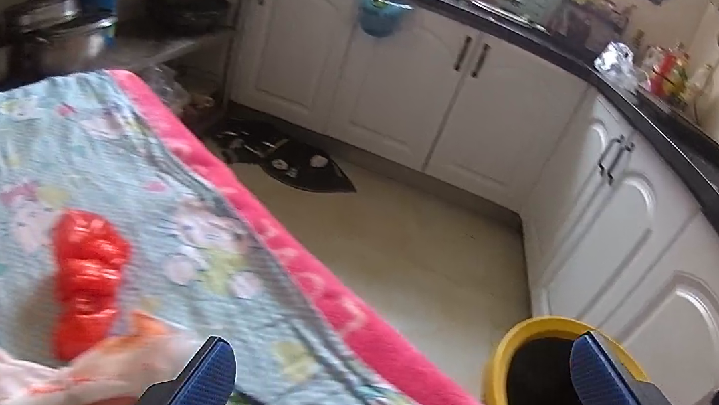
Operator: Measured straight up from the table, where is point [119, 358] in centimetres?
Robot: 5 centimeters
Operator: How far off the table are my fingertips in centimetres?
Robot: 16 centimeters
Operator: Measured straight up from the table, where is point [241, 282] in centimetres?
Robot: 0 centimeters
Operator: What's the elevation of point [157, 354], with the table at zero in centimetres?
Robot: 6 centimeters
